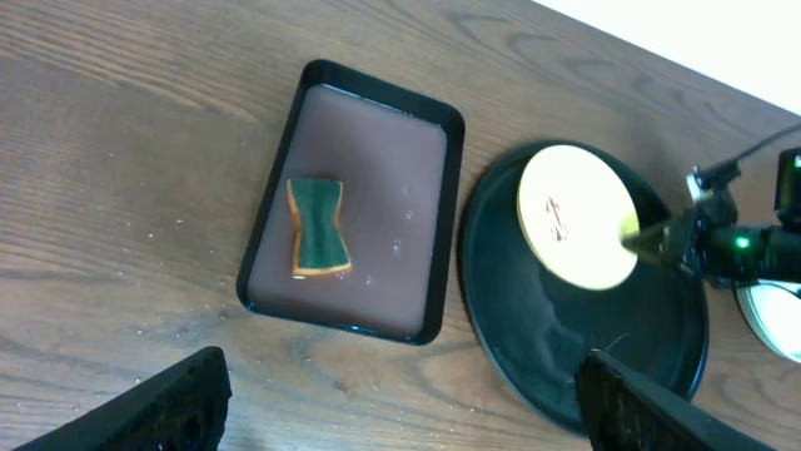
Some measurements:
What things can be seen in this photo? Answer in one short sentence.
A wooden surface holds a rectangular tray with a green, tan-edged piece in it, a dark round dish with a white disc in it, and a white round item at the right edge, with black gripper parts also in view.
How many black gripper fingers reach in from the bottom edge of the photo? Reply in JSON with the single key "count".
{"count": 2}
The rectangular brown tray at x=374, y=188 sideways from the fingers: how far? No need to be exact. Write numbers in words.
Three centimetres to the left.
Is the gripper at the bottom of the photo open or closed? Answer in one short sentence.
The gripper is open.
